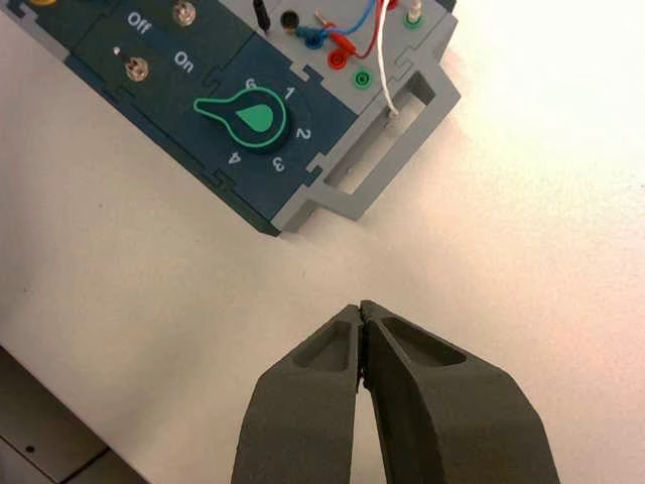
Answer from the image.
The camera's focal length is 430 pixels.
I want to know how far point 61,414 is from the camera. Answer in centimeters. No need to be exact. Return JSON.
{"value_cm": 42}

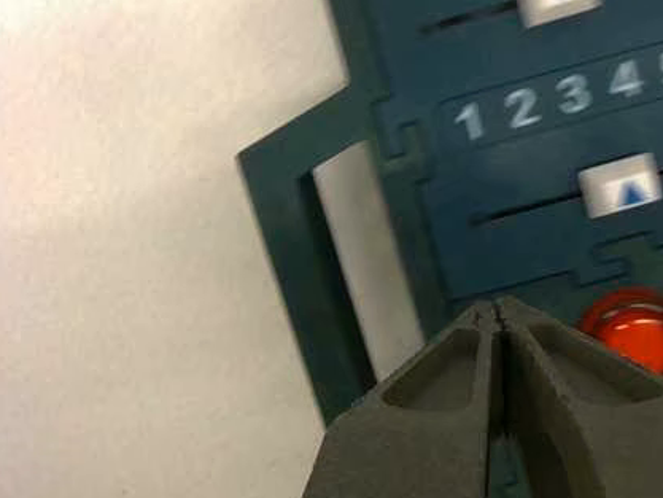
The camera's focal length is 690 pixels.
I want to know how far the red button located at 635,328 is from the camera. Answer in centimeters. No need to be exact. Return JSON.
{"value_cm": 19}

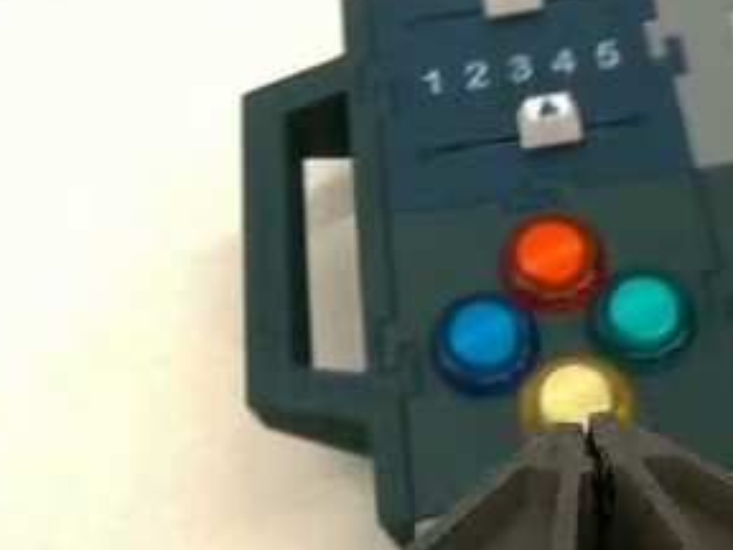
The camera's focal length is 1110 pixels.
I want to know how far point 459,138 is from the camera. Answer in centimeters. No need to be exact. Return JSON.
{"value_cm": 37}

